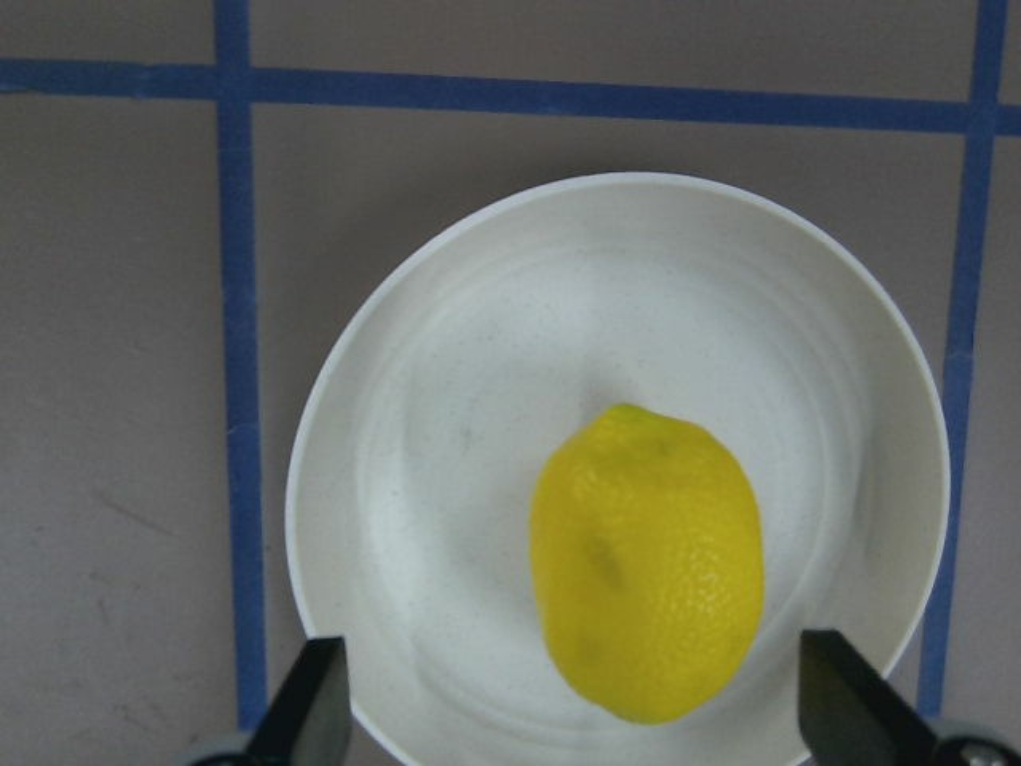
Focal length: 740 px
**Question:** Roughly how far is the flat cream plate at (x=447, y=481) from the yellow lemon at (x=645, y=559) in the actual scene (cm)?
**Answer:** 7.7

**Question:** how wide the yellow lemon is (cm)?
**Answer:** 6.0

**Question:** distance camera the yellow lemon
Give it in cm.
**Answer:** 17.8

